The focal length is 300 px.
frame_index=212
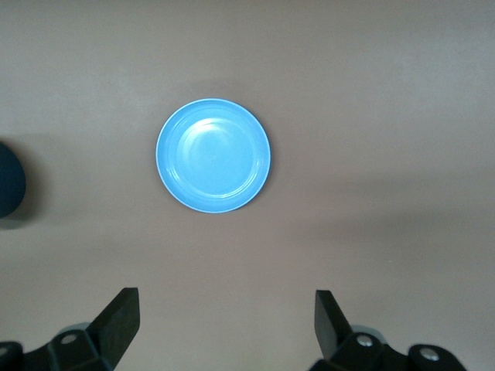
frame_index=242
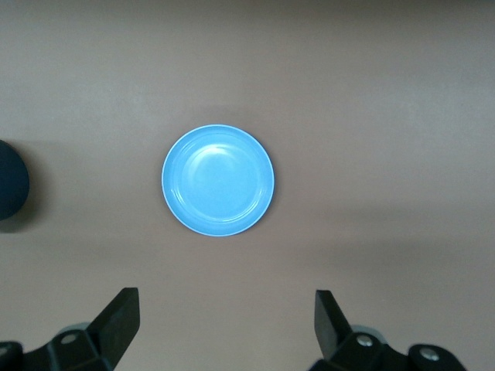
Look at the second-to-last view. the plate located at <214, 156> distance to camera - 53.6 cm
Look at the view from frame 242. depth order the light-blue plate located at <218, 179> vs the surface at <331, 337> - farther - the light-blue plate located at <218, 179>
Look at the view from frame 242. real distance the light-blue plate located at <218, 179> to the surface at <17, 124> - 39.0 cm
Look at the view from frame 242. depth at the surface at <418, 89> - 52.4 cm
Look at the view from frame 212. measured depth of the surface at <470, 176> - 54.0 cm
